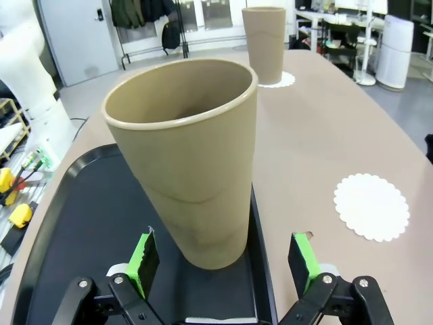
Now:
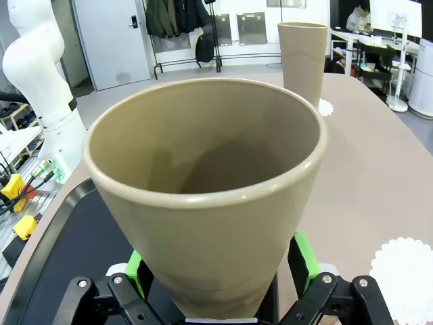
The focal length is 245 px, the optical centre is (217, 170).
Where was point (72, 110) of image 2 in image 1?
[56, 100]
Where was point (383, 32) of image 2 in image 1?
[348, 10]
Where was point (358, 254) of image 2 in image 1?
[322, 186]
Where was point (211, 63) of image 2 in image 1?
[178, 49]
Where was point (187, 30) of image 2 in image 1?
[153, 18]
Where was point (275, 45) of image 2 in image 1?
[240, 28]
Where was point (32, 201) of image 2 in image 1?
[23, 192]
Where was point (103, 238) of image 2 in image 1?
[107, 198]
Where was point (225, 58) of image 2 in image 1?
[191, 44]
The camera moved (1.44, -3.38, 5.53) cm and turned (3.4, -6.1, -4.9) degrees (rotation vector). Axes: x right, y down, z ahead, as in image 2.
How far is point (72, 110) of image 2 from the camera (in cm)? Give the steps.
Same point in image 1: (56, 100)
Lens distortion: too large to triangulate
Depth ≈ 52.0 cm
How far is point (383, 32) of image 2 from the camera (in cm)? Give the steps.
Same point in image 1: (348, 10)
Lens distortion: too large to triangulate
Depth ≈ 193.1 cm
